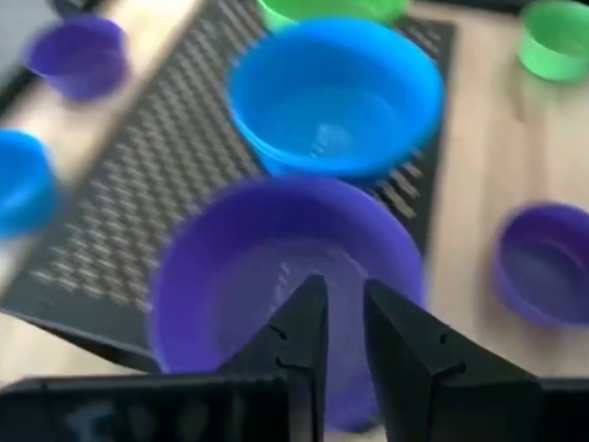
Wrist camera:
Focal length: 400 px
**Question:** Give me the depth of the point at [461, 268]. A rough figure will do.
**Answer:** 380 millimetres

**Question:** Can you see whether the point at [408, 403] or the point at [87, 217] is farther from the camera?
**Answer:** The point at [87, 217]

**Question:** how far away is the blue bowl seen at [334, 100] from the camera in this shot
A rough figure will do.
**Answer:** 277 millimetres

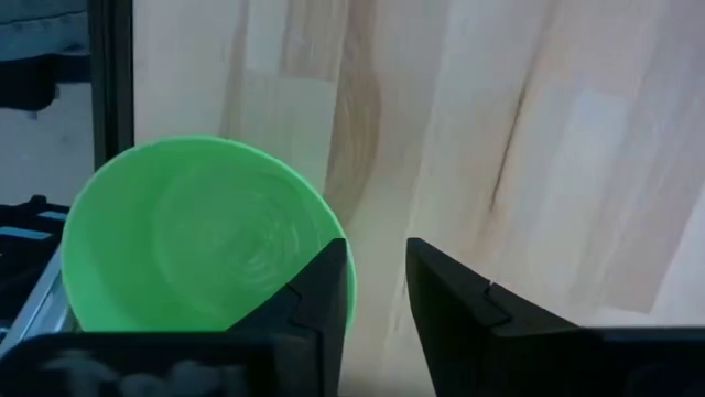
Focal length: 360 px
**Question:** Give me the depth of the lime green mini bowl seen at [198, 243]. A rough figure will do.
**Answer:** 182 millimetres

**Question:** how far away is the point at [342, 148] from the camera in this shot
A rough figure will do.
**Answer:** 170 millimetres

